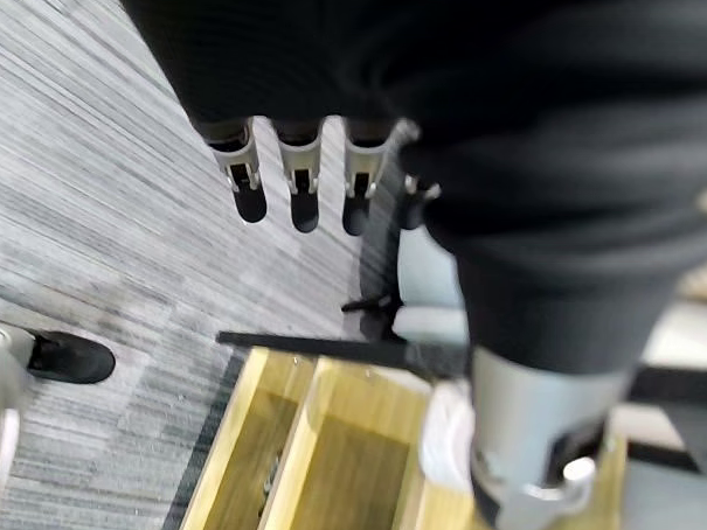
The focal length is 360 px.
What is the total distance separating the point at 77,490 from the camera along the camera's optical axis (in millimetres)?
511

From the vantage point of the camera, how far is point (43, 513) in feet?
1.587

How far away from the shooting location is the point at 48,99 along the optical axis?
0.543m

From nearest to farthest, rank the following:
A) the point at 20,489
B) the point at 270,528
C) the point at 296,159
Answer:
the point at 296,159 → the point at 270,528 → the point at 20,489

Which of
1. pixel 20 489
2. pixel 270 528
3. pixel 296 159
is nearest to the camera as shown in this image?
pixel 296 159

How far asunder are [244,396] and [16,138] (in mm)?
488

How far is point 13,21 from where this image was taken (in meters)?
0.524

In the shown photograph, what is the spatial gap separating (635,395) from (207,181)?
0.676 metres

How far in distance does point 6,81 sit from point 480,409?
72.8 cm

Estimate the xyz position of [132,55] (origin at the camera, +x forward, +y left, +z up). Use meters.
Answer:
(0.618, 0.359, 0.340)

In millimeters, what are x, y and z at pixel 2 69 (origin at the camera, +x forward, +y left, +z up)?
(512, 481, 269)

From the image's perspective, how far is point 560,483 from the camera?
62 mm

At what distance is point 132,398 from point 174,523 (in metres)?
0.225

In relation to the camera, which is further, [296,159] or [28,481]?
[28,481]

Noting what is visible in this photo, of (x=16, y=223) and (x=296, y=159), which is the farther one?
(x=16, y=223)

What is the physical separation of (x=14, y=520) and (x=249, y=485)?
30.5 cm

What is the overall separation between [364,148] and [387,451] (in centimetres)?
47.9

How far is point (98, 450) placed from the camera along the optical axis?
1.751ft

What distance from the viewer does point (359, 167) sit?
0.496ft

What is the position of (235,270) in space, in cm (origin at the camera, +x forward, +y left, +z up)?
(69.8, 22.5, -1.1)

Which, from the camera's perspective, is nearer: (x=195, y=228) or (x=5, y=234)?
(x=5, y=234)

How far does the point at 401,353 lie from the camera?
1.098 ft

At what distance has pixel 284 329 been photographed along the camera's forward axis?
0.753 meters
